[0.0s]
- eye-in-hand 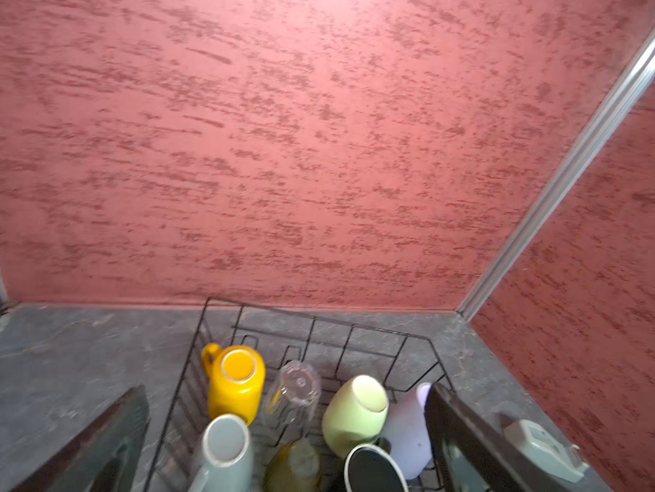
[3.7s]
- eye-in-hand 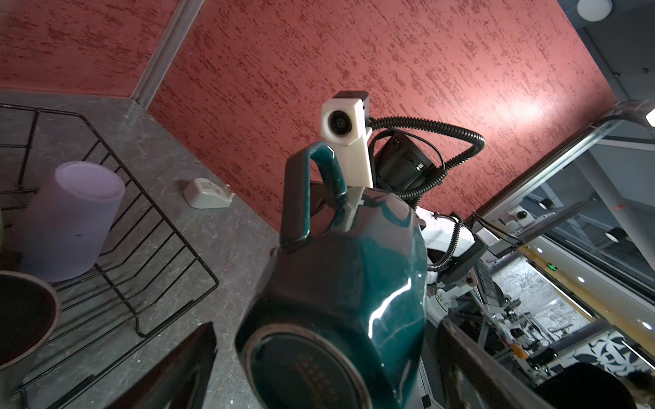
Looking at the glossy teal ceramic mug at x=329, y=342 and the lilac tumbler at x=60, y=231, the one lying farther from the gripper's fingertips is the lilac tumbler.
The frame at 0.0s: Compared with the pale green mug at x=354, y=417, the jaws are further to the left in the image.
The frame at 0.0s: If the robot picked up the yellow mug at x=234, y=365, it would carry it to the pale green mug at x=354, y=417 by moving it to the right in the frame.
